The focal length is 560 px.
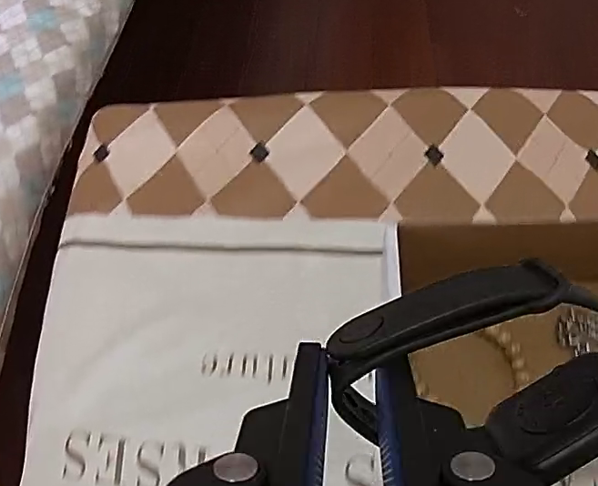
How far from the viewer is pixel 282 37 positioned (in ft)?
3.65

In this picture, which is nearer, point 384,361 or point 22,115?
point 384,361

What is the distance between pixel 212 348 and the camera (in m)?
0.32

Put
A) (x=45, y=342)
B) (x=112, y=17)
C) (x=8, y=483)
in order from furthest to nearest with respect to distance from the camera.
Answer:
(x=112, y=17)
(x=8, y=483)
(x=45, y=342)

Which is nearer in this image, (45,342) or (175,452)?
(175,452)

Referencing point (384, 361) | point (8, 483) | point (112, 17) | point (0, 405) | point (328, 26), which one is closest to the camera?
point (384, 361)

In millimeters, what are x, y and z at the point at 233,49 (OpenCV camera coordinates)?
(-141, -399, 1107)

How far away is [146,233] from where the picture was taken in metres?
0.36

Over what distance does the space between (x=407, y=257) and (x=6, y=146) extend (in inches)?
13.18

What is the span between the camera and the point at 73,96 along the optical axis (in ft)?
1.57

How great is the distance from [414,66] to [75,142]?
2.396 ft

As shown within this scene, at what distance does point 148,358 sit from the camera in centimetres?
32.2

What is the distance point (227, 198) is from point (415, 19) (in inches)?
36.34

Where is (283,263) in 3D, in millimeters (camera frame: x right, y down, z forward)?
(-10, 13, 347)

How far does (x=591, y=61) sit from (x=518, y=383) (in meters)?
1.02

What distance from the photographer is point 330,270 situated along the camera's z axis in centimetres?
34.3

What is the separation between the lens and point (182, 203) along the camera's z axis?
37.4 centimetres

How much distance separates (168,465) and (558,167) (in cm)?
32.3

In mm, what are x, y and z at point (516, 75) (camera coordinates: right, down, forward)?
(435, -335, 1027)

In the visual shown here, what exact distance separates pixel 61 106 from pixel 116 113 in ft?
0.28

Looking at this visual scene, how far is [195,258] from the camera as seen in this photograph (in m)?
0.35

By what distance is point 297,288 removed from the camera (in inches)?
13.31

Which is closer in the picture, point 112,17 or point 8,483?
point 8,483
